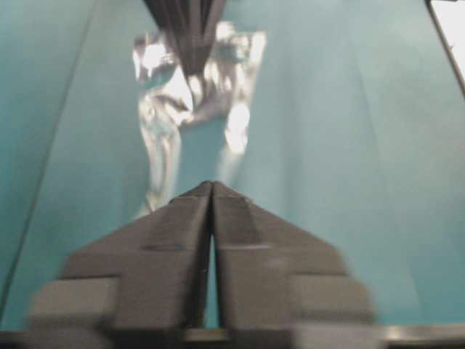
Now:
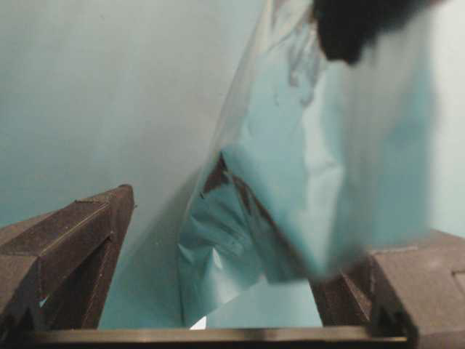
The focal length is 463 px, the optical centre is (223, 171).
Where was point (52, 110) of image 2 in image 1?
[115, 166]
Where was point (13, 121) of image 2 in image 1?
[98, 173]
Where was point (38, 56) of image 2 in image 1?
[103, 142]
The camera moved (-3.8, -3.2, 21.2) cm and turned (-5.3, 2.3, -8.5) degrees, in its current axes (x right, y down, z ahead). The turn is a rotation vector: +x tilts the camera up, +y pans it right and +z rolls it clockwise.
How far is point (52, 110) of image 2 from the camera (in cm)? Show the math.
Same point in image 1: (115, 166)
Lens distortion: small
Corrected for the turn = (115, 166) rotated by (5.3, -2.3, 8.5) degrees = (100, 105)
Parallax in x = 100 - 52 = 48 px
Pixels from centre = 100 - 223 = -123 px
Depth = (focal length × move right - pixels from centre × move ahead) / parallax = (463 × (-3.8) - (-123) × 21.2) / 48 = (-1759.4 - (-2607.6)) / 48 = 848.2 / 48 = 17.7 cm
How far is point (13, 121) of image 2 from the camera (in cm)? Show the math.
Same point in image 1: (98, 173)
Lens distortion: small
Corrected for the turn = (98, 173) rotated by (5.3, -2.3, 8.5) degrees = (81, 110)
Parallax in x = 81 - 13 = 68 px
Pixels from centre = 81 - 223 = -142 px
Depth = (focal length × move right - pixels from centre × move ahead) / parallax = (463 × (-3.8) - (-142) × 21.2) / 68 = (-1759.4 - (-3010.4)) / 68 = 1251 / 68 = 18.4 cm
